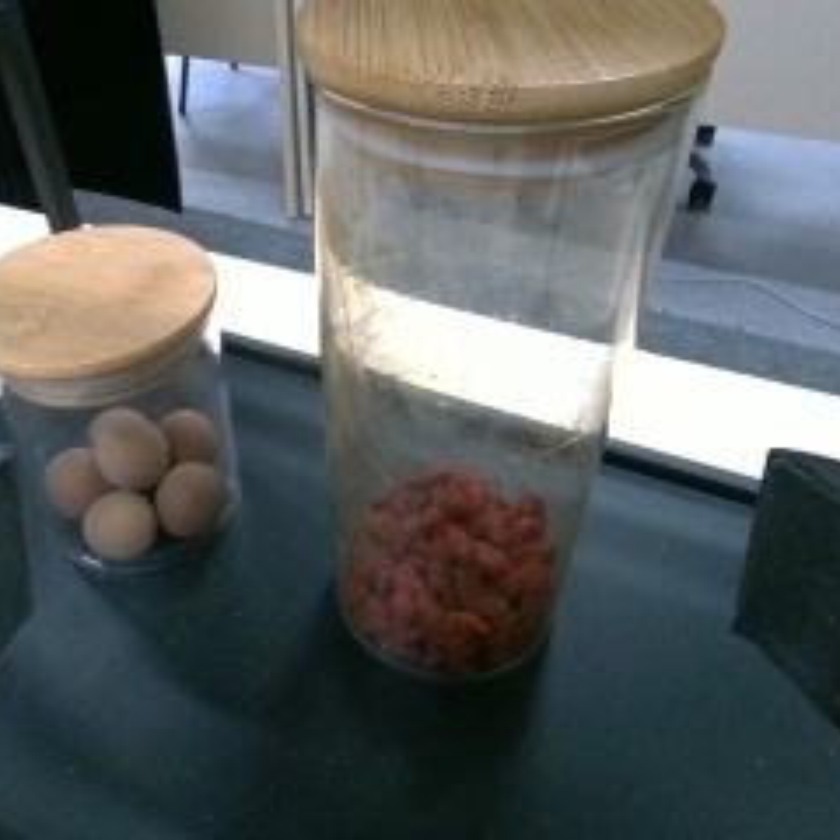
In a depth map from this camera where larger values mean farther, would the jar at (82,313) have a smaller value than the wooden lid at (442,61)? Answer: no
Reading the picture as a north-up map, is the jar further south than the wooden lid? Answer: yes
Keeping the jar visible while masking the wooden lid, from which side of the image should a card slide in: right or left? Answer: right
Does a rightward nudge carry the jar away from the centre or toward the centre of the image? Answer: toward the centre
